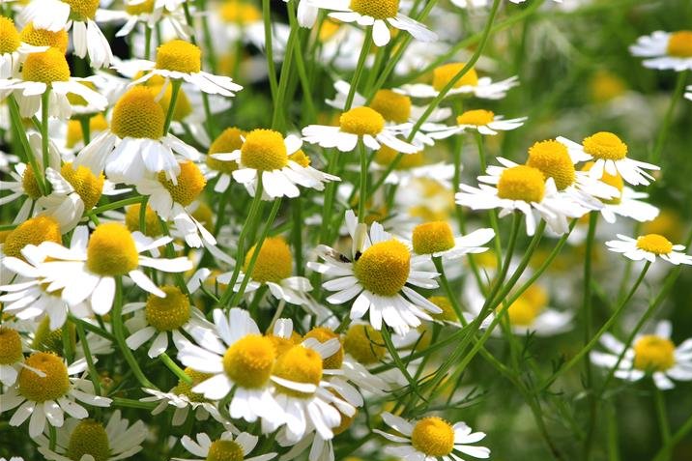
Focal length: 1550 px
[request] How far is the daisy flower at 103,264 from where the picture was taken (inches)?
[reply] 8.4in
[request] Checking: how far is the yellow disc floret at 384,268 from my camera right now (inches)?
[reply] 9.2in
